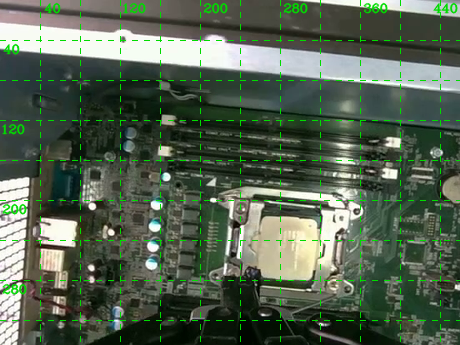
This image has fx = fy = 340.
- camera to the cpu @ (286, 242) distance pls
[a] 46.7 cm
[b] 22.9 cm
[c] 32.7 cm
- [b]
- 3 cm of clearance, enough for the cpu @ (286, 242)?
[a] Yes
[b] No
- [b]
